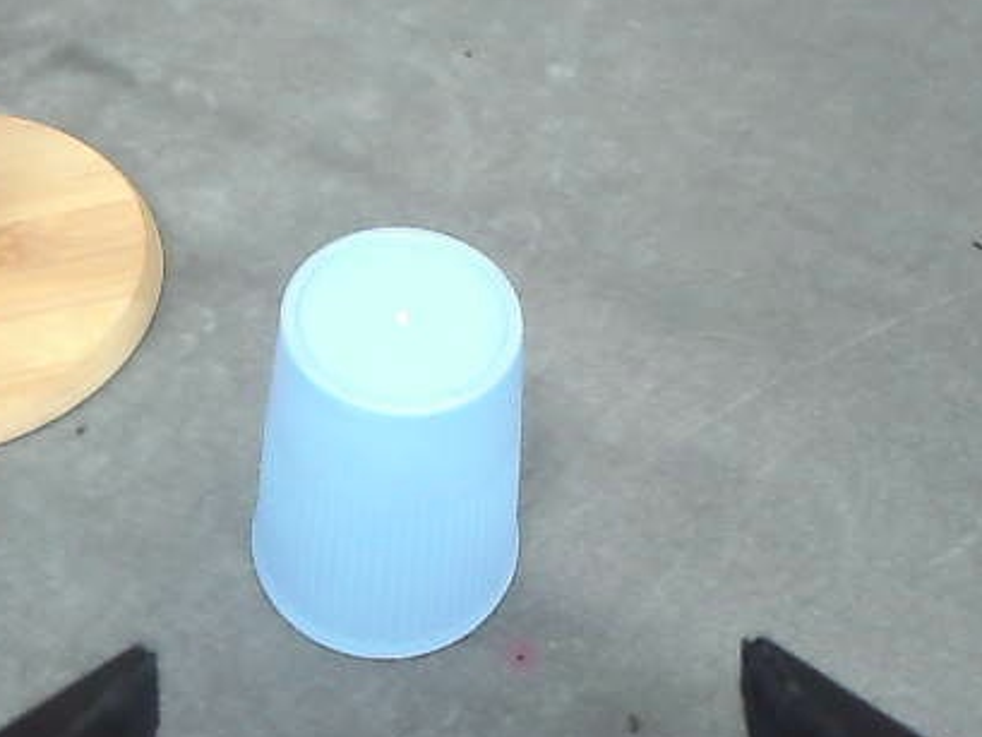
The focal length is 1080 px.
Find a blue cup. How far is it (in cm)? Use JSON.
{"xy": [390, 469], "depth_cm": 25.3}
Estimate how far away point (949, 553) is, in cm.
35.5
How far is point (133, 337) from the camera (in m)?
0.370
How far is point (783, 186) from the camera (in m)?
0.445
